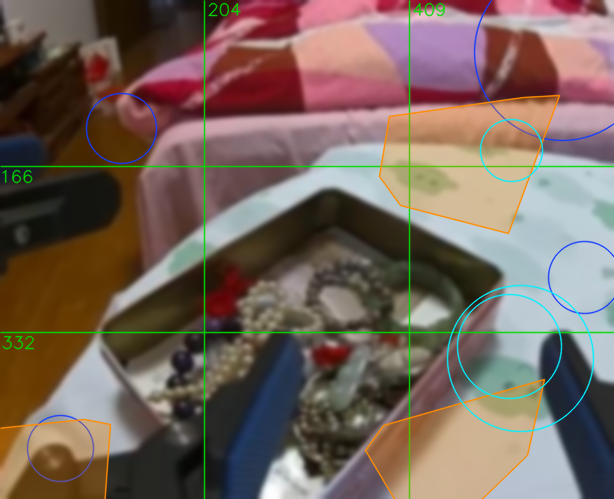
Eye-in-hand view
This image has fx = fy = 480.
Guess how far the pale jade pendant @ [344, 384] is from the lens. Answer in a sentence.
The distance from the camera to the pale jade pendant @ [344, 384] is 24.5 cm.
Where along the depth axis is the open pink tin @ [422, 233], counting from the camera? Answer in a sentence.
The open pink tin @ [422, 233] appears at a camera distance of 29.8 cm.
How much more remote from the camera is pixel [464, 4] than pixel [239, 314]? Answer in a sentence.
The distance from the camera to pixel [464, 4] minus the distance to pixel [239, 314] comes out to 78.3 cm.
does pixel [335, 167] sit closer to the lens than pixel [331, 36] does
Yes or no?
Yes.
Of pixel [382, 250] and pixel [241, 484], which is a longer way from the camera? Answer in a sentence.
Of pixel [382, 250] and pixel [241, 484], the more remote from the camera is pixel [382, 250].
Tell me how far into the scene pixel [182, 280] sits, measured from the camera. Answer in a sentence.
The depth at pixel [182, 280] is 27.3 cm.
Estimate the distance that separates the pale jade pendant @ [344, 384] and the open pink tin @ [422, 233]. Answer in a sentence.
distance from the pale jade pendant @ [344, 384] to the open pink tin @ [422, 233] is roughly 11.2 cm
